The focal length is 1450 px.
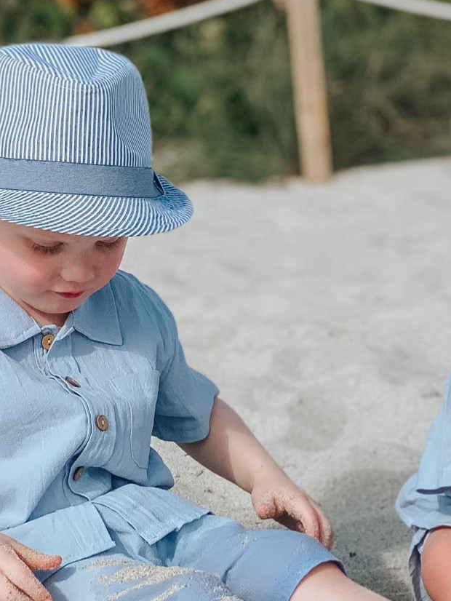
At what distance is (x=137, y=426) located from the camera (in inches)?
85.4

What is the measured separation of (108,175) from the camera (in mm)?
2023

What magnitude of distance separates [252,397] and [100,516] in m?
1.09

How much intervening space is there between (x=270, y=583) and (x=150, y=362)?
15.2 inches

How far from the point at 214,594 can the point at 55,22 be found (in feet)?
17.9

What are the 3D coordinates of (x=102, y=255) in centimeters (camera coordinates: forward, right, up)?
(203, -17, 6)

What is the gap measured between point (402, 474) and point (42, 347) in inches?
37.2

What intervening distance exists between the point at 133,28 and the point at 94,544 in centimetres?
435

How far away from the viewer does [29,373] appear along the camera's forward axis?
6.83 feet

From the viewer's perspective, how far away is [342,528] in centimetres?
259

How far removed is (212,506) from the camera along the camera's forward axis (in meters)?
2.70

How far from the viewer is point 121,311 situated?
2.22 meters

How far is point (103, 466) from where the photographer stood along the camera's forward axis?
7.04 ft

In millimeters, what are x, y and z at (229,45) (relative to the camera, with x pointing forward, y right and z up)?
(7161, 21, 1254)

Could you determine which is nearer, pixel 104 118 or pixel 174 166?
pixel 104 118

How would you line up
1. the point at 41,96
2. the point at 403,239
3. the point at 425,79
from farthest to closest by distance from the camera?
the point at 425,79 → the point at 403,239 → the point at 41,96

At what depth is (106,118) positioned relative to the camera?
6.70 feet

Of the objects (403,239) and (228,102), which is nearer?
(403,239)

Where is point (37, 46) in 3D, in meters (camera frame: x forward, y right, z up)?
(2.19, -0.28, 0.38)

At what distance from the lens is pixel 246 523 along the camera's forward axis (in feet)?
8.64

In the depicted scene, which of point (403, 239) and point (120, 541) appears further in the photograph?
point (403, 239)

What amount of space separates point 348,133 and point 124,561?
16.1 feet

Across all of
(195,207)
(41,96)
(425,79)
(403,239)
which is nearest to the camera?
(41,96)
